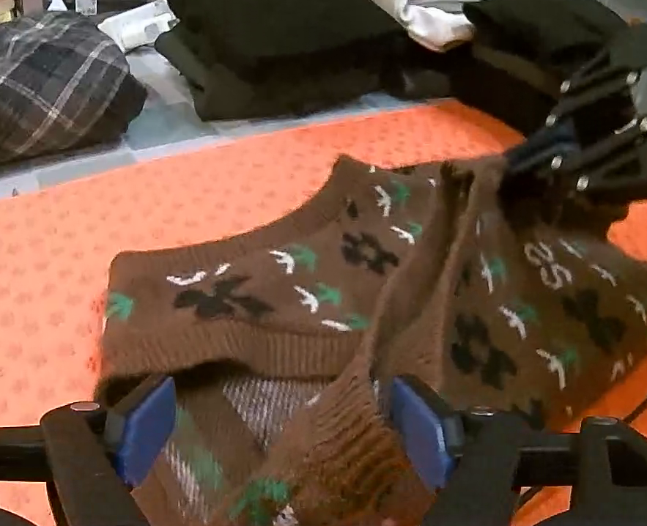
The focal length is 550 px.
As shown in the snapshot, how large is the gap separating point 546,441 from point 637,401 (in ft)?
0.883

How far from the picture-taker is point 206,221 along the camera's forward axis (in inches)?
16.29

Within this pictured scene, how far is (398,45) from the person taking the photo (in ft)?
1.966

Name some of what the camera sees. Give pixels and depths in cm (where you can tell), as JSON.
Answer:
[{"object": "plaid garment", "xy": [30, 86], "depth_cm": 41.9}, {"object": "orange cloth", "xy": [15, 269], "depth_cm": 34.2}, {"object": "brown knitted vest", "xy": [367, 284]}]

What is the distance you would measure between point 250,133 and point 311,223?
0.672 ft

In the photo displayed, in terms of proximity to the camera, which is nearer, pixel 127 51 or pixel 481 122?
pixel 481 122

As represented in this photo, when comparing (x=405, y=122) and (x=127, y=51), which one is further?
(x=127, y=51)

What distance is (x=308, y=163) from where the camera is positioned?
505 mm

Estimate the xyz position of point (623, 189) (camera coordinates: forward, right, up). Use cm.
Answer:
(26.1, 16.1, 3.8)

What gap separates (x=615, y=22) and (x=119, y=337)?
0.651 metres

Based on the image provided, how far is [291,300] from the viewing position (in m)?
0.329

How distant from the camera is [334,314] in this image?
0.327 metres

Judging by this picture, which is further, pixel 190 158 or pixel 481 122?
pixel 481 122

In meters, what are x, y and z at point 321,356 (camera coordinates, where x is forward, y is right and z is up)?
(0.300, -0.001, -0.051)

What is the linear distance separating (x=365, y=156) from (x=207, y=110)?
6.78 inches

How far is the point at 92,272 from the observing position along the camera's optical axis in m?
0.351

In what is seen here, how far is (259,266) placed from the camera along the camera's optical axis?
1.124 ft

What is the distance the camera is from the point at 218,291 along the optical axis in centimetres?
31.6
